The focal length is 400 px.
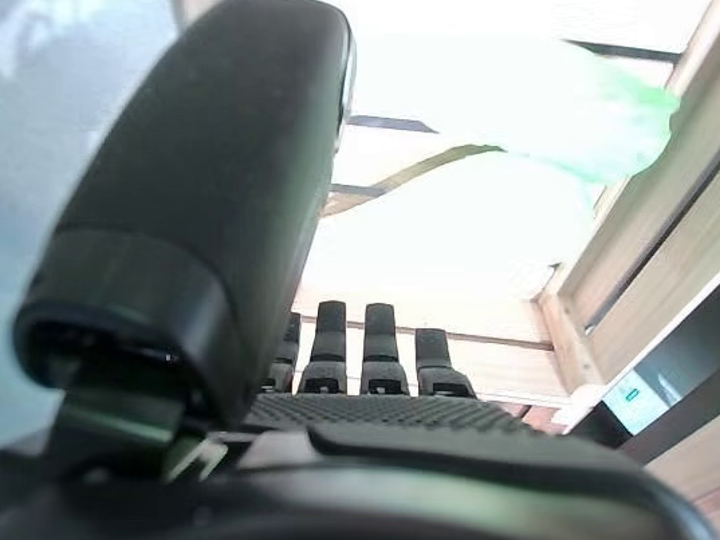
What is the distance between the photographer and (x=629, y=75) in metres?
0.269

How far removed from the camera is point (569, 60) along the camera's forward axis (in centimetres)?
26.9

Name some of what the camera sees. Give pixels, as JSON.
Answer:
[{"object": "cabbage", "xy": [541, 119]}]

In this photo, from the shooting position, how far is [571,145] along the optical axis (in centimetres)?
30.1

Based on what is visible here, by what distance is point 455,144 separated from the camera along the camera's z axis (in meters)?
0.312

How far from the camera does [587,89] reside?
0.909 feet

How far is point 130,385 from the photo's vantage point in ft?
0.166

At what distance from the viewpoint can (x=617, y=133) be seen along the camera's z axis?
0.283 metres
